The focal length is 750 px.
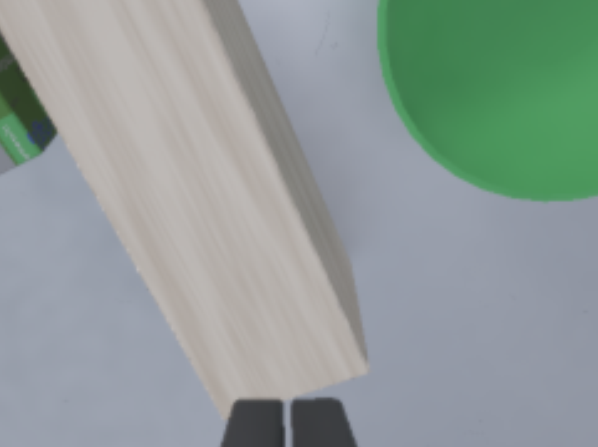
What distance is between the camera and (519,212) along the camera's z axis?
32.9cm

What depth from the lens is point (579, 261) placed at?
13.43 inches

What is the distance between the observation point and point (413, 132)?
26.7 cm

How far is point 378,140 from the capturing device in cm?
31.2

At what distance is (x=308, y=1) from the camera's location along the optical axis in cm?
28.6

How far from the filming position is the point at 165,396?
37.0 cm

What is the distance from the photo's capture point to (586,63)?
0.30m

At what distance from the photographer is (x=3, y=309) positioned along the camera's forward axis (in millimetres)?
345

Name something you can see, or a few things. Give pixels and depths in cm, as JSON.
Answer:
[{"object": "block", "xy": [184, 142], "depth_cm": 22.8}]
